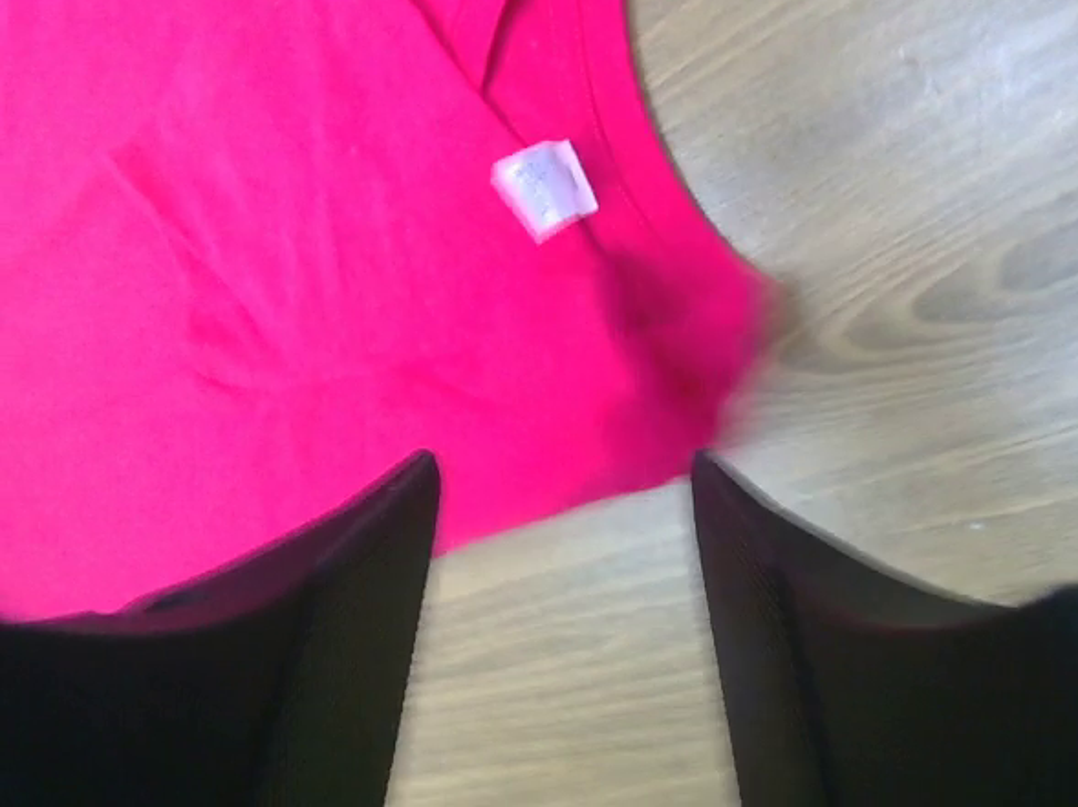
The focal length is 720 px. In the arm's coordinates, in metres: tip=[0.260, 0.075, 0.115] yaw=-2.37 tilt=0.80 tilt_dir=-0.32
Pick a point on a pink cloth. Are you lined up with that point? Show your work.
Pink cloth: at (275, 286)
Spot straight below the gripper: (704, 380)
Gap right in the picture ≈ -0.190 m
Gap up in the picture ≈ 0.028 m
Picture right, in the arm's axes = (cos(yaw), sin(yaw)) = (cos(-2.37), sin(-2.37)) = (-0.717, -0.697)
Picture up, in the arm's axes = (-sin(yaw), cos(yaw)) = (0.697, -0.717)
Move = gap right * picture right + gap up * picture up = -0.190 * (-0.717, -0.697) + 0.028 * (0.697, -0.717) = (0.156, 0.112) m
New position = tip + move = (0.260, 0.075) + (0.156, 0.112) = (0.416, 0.187) m
Length of the move = sqrt(0.156^2 + 0.112^2) = 0.192 m
Lined up (within 0.02 m)? 0.192 >= 0.02, so no
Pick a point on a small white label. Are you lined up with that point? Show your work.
Small white label: at (539, 180)
Spot straight below the gripper: (704, 380)
Gap right in the picture ≈ -0.047 m
Gap up in the picture ≈ 0.065 m
Picture right, in the arm's axes = (cos(yaw), sin(yaw)) = (cos(-2.37), sin(-2.37)) = (-0.717, -0.697)
Picture up, in the arm's axes = (-sin(yaw), cos(yaw)) = (0.697, -0.717)
Move = gap right * picture right + gap up * picture up = -0.047 * (-0.717, -0.697) + 0.065 * (0.697, -0.717) = (0.079, -0.014) m
New position = tip + move = (0.260, 0.075) + (0.079, -0.014) = (0.339, 0.061) m
Length of the move = sqrt(0.079^2 + (-0.014)^2) = 0.080 m
Lined up (within 0.02 m)? 0.080 >= 0.02, so no
